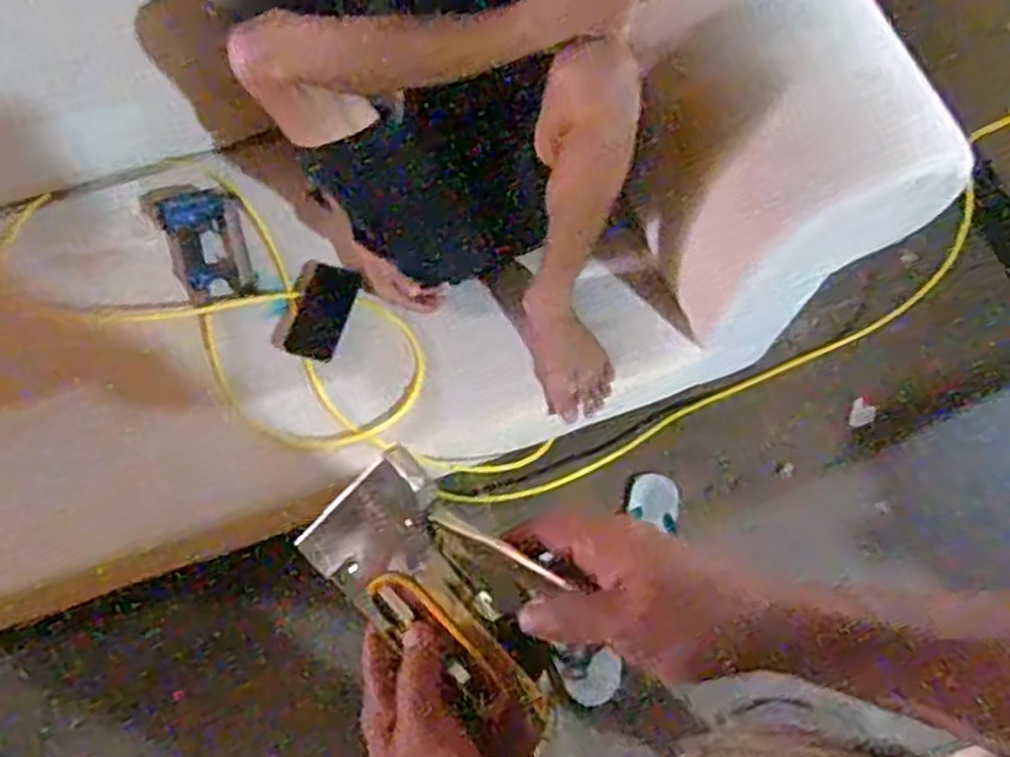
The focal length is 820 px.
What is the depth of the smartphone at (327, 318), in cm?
130.8
